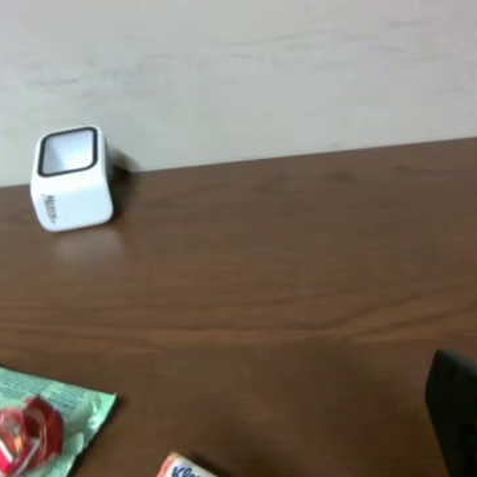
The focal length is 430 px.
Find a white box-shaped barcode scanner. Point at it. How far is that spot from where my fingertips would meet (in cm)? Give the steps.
Where the fingertips would meet: at (204, 394), depth ≈ 9.5 cm
White box-shaped barcode scanner: at (69, 183), depth ≈ 47.3 cm
Ahead = object depth - fingertip depth = 47.3 - 9.5 = 37.8 cm
Right of the fingertips ≈ -14.9 cm
Down from the fingertips ≈ -9.3 cm
Straight-line distance = sqrt(ahead^2 + right^2 + down^2) = sqrt(37.8^2 + (-14.9)^2 + (-9.3)^2) = 41.7 cm
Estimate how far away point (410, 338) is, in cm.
29.6
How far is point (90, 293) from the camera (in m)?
0.397
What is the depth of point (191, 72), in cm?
54.2
